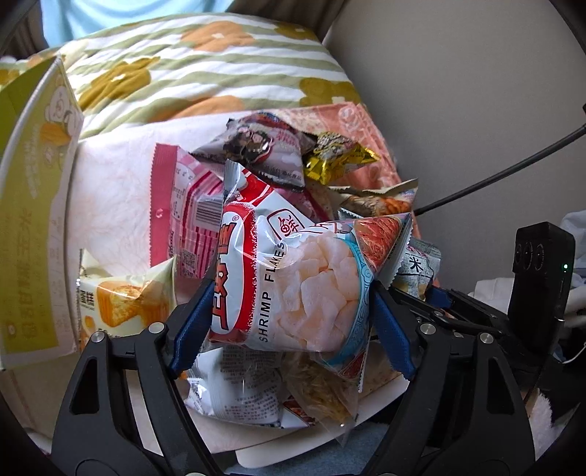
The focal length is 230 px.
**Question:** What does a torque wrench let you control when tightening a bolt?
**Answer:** It lets you control how much turning force is applied to the bolt.

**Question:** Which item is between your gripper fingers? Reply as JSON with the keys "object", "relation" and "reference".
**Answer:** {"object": "shrimp flavoured snack bag", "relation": "between", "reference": "gripper fingers"}

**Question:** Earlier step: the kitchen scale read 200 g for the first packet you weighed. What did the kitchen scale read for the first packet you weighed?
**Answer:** 200 g

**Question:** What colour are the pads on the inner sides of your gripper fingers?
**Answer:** Dark blue

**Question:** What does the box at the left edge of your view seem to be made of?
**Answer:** It seems to be made of cardboard.

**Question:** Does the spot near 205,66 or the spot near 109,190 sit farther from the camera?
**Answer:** Probably the spot near 205,66.

